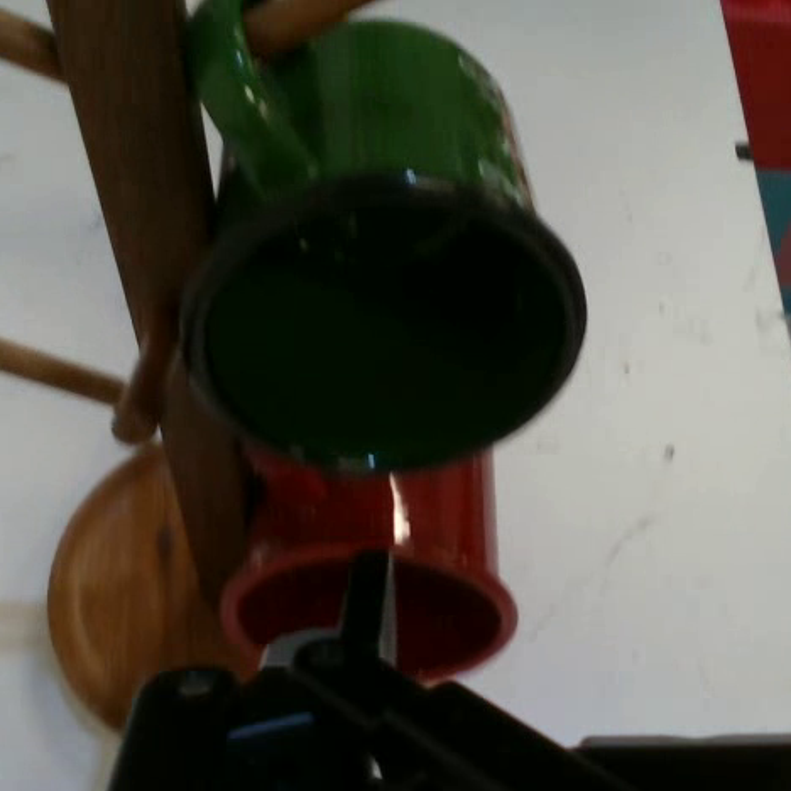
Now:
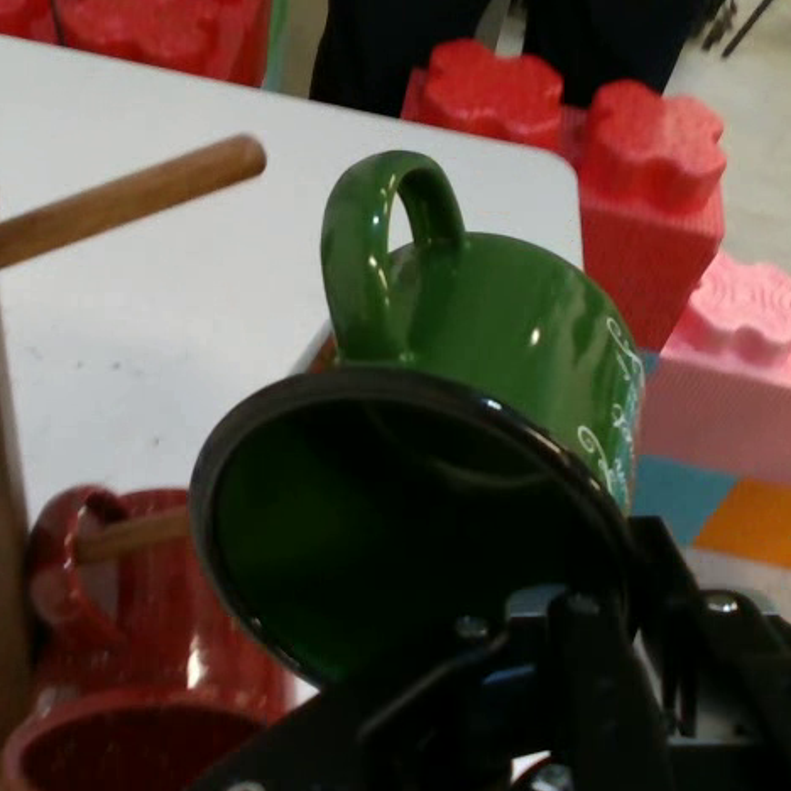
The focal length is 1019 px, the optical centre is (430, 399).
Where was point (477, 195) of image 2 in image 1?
[610, 13]
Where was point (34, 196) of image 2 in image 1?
hidden
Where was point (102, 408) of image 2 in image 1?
hidden
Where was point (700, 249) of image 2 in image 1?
out of view
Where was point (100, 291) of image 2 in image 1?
hidden
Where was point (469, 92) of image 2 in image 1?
out of view
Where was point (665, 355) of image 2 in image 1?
out of view
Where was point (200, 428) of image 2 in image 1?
hidden
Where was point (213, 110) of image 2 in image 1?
out of view
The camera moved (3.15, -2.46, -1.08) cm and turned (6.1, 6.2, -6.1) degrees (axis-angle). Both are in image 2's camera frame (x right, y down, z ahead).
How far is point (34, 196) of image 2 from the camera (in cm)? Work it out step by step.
In image 1: hidden, so can't triangulate
Depth by eye ≈ 61.7 cm
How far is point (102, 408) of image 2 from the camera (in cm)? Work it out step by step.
In image 1: hidden, so can't triangulate
Depth by eye ≈ 52.5 cm
